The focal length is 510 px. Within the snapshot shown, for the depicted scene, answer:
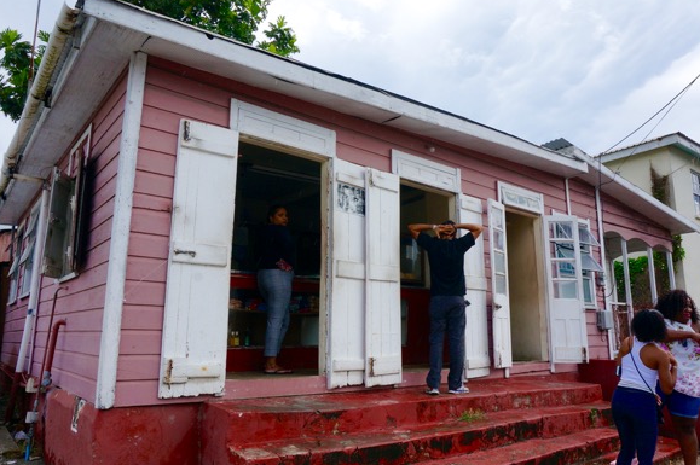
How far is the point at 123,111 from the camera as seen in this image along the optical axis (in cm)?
397

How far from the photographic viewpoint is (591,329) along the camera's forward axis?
7.46 metres

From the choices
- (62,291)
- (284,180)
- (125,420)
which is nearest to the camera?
(125,420)

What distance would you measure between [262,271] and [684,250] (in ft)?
42.5

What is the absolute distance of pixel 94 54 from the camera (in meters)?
4.02

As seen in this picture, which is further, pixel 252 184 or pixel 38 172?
pixel 252 184

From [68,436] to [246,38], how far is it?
9701 millimetres

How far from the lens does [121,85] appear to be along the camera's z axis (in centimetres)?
425

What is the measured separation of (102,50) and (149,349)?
2272mm

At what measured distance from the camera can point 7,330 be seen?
9474mm

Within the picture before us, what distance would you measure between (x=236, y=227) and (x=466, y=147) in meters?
3.32

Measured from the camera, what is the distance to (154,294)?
3.76m

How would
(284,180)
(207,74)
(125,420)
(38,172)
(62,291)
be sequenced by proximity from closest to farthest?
(125,420) < (207,74) < (62,291) < (38,172) < (284,180)

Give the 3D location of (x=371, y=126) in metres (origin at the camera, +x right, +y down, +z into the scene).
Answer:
(0.23, -1.11, 5.41)

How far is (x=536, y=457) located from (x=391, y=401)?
118 cm

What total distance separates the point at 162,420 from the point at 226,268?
1184mm

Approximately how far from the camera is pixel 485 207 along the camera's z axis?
20.8 feet

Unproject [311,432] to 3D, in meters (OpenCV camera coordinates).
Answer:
(-0.27, 1.41, 3.60)

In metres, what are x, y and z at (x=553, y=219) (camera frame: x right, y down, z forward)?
(2.81, -0.18, 7.05)

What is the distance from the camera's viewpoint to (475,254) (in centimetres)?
602

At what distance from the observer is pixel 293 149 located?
15.5ft

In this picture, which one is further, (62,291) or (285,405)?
(62,291)

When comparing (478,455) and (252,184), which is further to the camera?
(252,184)
